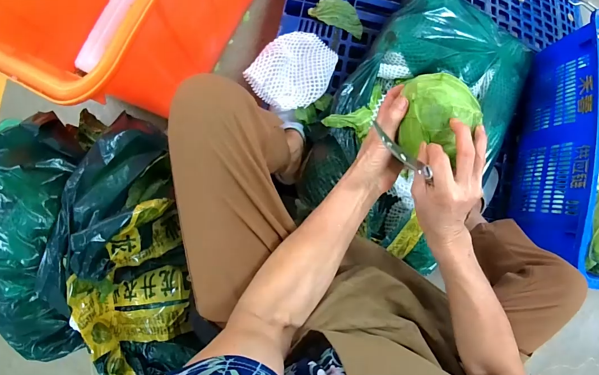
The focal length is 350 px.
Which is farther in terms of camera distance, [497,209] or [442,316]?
[497,209]

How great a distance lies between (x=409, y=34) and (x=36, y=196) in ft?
2.77

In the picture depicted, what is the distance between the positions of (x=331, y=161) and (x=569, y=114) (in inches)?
23.91

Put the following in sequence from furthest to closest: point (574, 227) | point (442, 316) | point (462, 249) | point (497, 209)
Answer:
point (497, 209), point (574, 227), point (442, 316), point (462, 249)

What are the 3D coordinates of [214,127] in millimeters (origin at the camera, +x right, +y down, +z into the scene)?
(-97, -67, 377)

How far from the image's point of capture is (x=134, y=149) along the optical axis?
1.648 feet

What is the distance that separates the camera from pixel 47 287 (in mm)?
483

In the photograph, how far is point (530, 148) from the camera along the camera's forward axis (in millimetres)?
794

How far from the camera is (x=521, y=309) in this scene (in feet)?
1.35

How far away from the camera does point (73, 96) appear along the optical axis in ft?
1.19

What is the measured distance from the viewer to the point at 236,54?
97.2 centimetres

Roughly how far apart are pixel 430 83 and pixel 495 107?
1.569 ft

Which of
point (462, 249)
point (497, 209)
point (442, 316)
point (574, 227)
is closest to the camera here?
point (462, 249)

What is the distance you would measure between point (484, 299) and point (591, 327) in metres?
1.39

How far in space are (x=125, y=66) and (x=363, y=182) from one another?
405 millimetres

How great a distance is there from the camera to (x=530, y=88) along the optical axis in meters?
0.84

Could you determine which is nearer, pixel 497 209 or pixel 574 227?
pixel 574 227

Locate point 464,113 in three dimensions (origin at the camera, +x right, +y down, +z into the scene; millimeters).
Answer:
(195, -90, 371)

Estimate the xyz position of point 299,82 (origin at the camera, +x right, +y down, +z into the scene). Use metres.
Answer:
(-0.002, -0.241, 0.772)

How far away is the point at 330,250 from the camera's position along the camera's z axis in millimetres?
404

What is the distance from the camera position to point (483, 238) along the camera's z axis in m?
0.64

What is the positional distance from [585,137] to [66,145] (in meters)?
1.07
